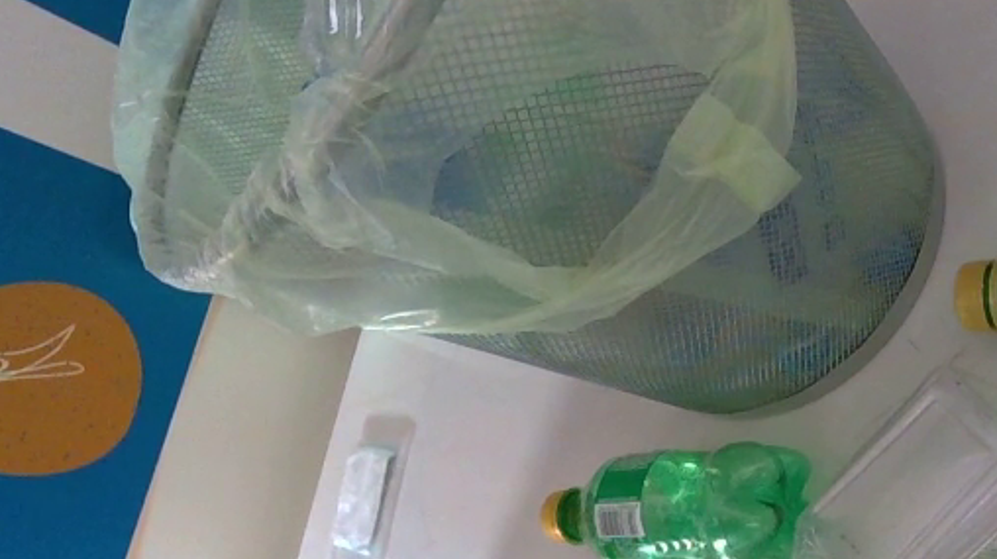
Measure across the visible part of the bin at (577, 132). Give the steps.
True span ≈ 36.6 cm
Opposite edges: (114, 145), (933, 145)
Apparent span = 933 - 114 = 819 px
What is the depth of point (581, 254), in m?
0.245
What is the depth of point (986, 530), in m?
0.277
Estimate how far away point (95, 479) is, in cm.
66.3
